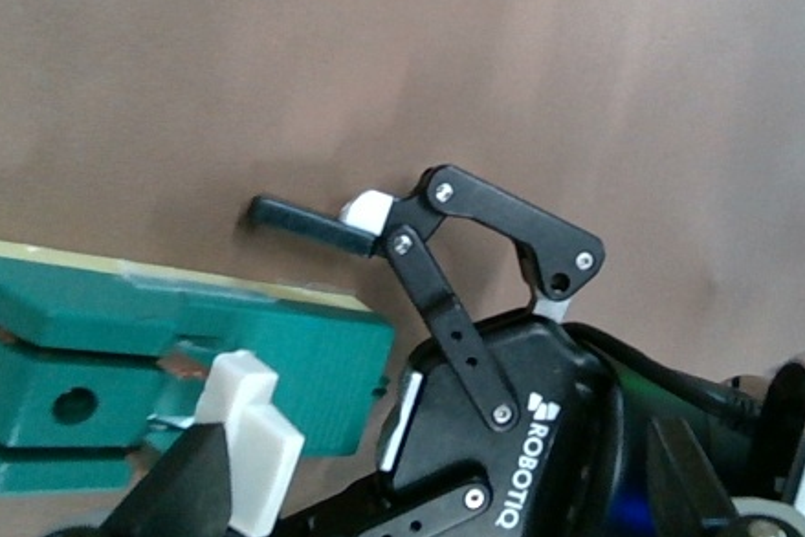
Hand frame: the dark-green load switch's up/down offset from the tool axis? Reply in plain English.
2.1 cm up relative to the gripper axis.
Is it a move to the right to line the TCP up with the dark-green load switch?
No.
